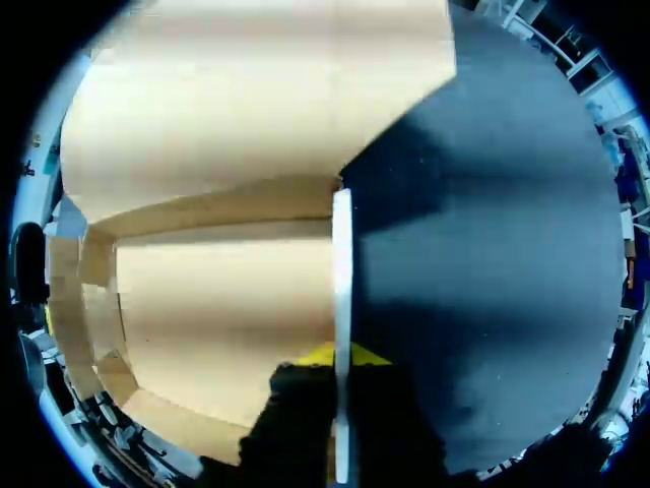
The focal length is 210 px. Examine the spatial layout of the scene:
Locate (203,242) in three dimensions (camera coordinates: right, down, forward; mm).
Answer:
(-82, -11, 109)

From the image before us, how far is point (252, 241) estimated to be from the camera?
0.11 m

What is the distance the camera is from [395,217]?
105 mm

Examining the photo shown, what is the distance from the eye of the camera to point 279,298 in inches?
4.17

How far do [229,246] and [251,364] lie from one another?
6.9 cm

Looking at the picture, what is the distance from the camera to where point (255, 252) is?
0.350 feet

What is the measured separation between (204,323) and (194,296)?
1.8 centimetres

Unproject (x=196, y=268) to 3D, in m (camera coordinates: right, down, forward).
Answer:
(-0.087, 0.005, 0.108)

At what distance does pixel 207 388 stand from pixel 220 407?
16 mm

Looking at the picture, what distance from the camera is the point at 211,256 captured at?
0.354 ft

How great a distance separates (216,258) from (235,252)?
0.53 inches

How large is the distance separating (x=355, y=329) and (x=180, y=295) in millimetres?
114

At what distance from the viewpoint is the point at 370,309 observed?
0.11 metres

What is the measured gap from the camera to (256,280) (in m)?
0.11

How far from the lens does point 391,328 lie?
10.5 centimetres

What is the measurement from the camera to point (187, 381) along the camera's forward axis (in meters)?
0.11

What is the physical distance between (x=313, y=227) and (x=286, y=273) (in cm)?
2.7

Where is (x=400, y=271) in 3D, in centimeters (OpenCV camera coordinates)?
(3.1, 0.5, 10.5)
